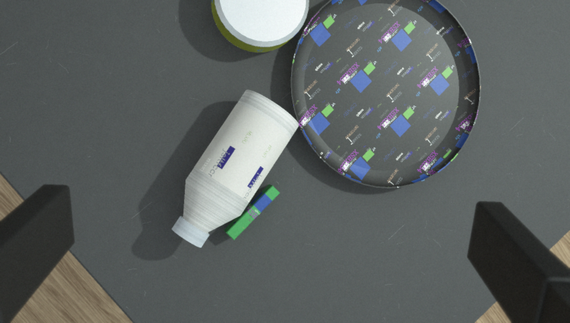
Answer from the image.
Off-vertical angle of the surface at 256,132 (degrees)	83°
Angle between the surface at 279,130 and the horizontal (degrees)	27°
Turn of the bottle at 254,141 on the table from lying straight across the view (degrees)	56°
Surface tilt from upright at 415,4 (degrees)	66°
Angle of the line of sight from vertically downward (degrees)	13°
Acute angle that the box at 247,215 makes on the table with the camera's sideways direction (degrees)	45°
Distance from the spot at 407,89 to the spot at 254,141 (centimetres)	18 cm
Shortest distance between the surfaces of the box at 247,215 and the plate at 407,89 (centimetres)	5 cm
